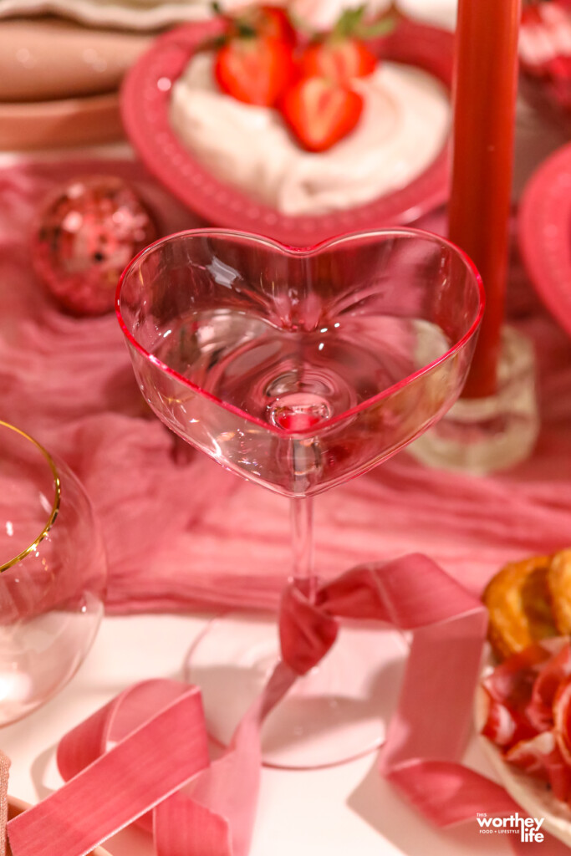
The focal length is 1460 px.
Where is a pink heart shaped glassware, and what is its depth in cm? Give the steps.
Location: (301, 354)
Edge pixels: (130, 354), (472, 349)
Span in pixels = sqrt((472 - 130)^2 + (354 - 349)^2) = 342 px
Physical span: about 11.3 cm
Depth = focal length * physical span / span in pixels = 1460 * 11.3 / 342 = 48.2 cm
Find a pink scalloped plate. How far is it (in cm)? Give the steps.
Location: (237, 203)
Edge pixels: (126, 131), (447, 159)
Span in pixels = sqrt((447 - 126)^2 + (159 - 131)^2) = 322 px
Physical span: about 14.1 cm
Depth = focal length * physical span / span in pixels = 1460 * 14.1 / 322 = 63.9 cm
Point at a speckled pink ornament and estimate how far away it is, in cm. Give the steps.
Location: (89, 242)
Edge pixels: (65, 307), (114, 178)
Span in pixels = sqrt((114 - 65)^2 + (307 - 178)^2) = 138 px
Physical span: about 5.9 cm
Depth = focal length * physical span / span in pixels = 1460 * 5.9 / 138 = 62.4 cm
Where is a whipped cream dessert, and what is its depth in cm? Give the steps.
Location: (306, 174)
Edge pixels: (177, 135), (444, 140)
Span in pixels = sqrt((444 - 177)^2 + (140 - 135)^2) = 267 px
Physical span: about 11.7 cm
Depth = focal length * physical span / span in pixels = 1460 * 11.7 / 267 = 64.0 cm
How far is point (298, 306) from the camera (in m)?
0.49
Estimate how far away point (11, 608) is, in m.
0.47
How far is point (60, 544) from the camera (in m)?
0.48
